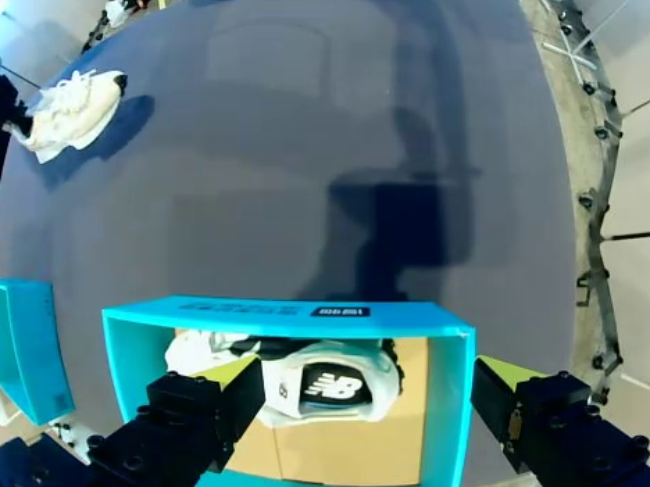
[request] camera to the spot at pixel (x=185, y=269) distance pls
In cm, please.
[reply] It's 39 centimetres away.
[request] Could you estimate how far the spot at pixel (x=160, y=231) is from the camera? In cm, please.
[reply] Estimated at 40 centimetres.
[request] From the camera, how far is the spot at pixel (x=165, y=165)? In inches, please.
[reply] Around 16 inches.
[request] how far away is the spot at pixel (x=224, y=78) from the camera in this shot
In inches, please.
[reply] Around 16 inches.
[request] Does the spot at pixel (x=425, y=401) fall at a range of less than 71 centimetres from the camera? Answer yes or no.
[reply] yes
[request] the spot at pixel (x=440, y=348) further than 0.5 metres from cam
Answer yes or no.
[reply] no
